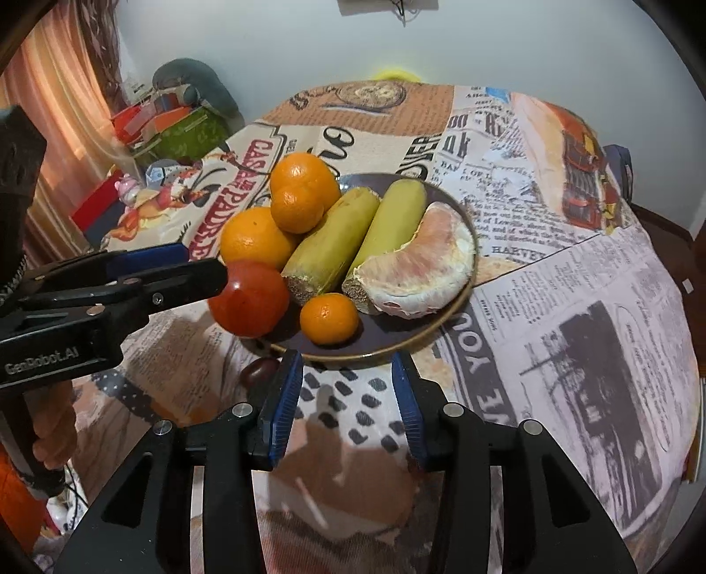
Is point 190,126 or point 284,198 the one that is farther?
point 190,126

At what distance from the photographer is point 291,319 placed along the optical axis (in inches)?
7.14

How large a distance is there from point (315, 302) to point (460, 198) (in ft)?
0.630

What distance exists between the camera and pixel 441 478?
0.115 metres

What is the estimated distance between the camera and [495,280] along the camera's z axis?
0.178m

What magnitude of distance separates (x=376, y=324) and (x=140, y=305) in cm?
13.2

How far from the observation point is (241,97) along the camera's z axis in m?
1.153

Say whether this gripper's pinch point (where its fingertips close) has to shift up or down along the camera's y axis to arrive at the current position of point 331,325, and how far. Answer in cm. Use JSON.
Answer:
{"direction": "up", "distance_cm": 1.9}

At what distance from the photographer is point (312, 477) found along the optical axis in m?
0.123

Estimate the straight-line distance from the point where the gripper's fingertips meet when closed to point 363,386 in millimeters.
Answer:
30

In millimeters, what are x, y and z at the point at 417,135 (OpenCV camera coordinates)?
(103, -224, 334)

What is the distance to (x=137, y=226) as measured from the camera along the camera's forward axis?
11.25 inches

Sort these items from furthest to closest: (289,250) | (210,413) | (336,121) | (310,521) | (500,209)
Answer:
(336,121)
(500,209)
(289,250)
(210,413)
(310,521)

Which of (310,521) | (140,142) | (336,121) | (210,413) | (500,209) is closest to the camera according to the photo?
(310,521)

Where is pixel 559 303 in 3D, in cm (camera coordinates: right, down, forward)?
(15.7, 0.8, 15.4)

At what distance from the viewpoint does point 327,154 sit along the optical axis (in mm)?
347

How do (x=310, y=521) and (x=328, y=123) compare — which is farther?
(x=328, y=123)

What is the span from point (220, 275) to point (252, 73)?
4.936 feet

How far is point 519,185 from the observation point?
9.46 inches

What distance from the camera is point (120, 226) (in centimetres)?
29.6

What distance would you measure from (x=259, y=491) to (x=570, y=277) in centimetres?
26.4

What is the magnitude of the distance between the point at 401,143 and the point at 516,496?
1.269ft

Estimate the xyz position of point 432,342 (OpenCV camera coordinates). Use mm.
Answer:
(54, 31, 160)

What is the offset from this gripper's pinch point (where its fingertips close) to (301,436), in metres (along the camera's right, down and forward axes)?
(-0.026, 0.046, 0.010)

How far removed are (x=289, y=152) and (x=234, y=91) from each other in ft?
4.224

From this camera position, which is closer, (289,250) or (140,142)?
(289,250)

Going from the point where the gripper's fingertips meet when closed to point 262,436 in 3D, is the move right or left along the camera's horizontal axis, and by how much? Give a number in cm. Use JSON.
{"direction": "left", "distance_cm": 2.4}
